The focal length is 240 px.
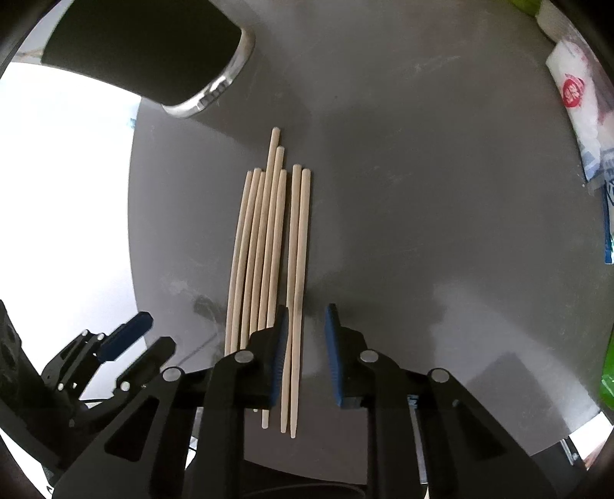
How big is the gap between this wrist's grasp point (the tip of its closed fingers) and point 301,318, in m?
0.010

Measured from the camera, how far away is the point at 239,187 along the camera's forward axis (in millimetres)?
152

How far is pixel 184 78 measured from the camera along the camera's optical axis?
0.130 metres

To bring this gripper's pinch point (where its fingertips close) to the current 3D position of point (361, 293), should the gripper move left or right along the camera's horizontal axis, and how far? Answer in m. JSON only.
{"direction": "right", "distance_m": 0.030}

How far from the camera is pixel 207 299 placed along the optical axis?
0.555 ft

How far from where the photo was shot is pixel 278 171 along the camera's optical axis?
137 millimetres

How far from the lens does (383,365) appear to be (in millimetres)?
72

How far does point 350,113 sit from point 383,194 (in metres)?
0.055

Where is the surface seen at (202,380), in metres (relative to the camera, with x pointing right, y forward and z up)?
(-0.036, 0.069, -0.044)

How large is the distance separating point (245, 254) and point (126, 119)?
1.407 m

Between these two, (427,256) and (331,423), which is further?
(331,423)

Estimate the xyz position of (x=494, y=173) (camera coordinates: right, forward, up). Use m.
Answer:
(0.105, 0.094, 0.045)

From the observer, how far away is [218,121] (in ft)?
0.517

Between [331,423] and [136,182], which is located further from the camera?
[136,182]

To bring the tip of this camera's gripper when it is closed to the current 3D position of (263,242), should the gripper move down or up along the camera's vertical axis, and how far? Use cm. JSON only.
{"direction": "up", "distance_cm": 4.4}

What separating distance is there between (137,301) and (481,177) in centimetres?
32.4

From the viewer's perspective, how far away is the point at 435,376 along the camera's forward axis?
6.4cm

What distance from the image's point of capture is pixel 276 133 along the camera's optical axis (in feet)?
0.447

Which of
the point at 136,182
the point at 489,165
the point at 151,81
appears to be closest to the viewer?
the point at 489,165

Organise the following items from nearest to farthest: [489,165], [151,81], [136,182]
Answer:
[489,165], [151,81], [136,182]

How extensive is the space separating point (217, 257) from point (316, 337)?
8.8 cm

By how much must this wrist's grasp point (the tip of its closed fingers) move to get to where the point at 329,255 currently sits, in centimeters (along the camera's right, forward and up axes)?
(1.3, 0.3, 3.6)

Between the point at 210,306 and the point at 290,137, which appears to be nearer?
the point at 290,137

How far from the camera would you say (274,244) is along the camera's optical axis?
14.0 centimetres

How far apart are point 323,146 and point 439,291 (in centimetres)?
10.5

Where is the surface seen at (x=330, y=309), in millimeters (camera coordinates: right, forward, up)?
(13, 116, -27)

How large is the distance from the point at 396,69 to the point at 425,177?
0.077 metres
